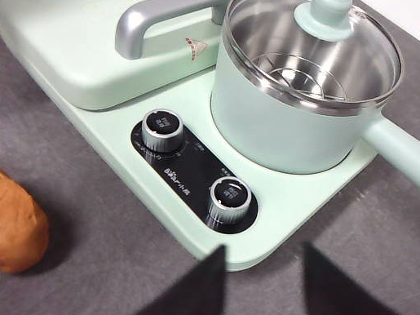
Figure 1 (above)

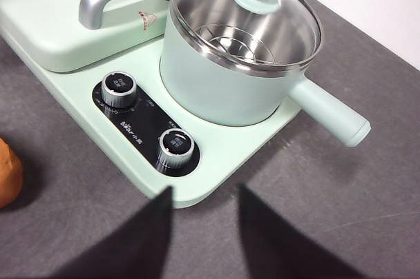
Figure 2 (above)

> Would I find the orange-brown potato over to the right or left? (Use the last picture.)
left
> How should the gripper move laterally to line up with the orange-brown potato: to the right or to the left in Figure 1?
left
